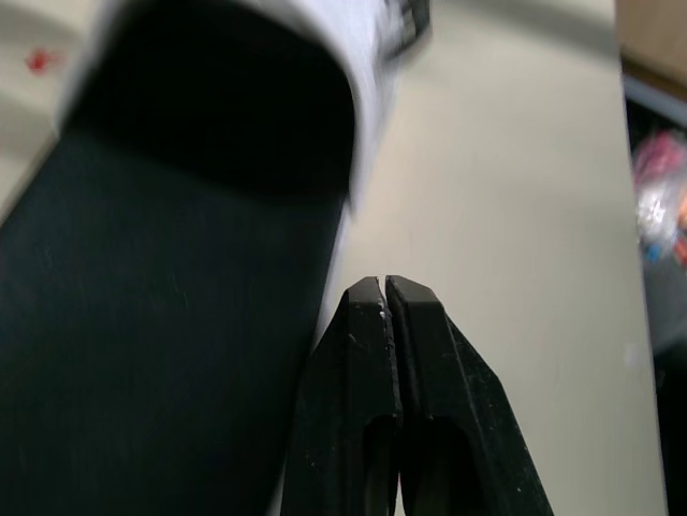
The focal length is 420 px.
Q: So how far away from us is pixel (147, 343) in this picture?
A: 3.4 inches.
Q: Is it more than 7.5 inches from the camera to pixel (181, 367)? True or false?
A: False.
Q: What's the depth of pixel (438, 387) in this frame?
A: 2.4 inches.
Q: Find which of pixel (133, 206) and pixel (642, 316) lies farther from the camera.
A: Pixel (642, 316).
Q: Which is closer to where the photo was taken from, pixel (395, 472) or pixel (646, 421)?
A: Pixel (395, 472).
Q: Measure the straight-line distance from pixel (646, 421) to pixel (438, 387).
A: 4.8 inches.
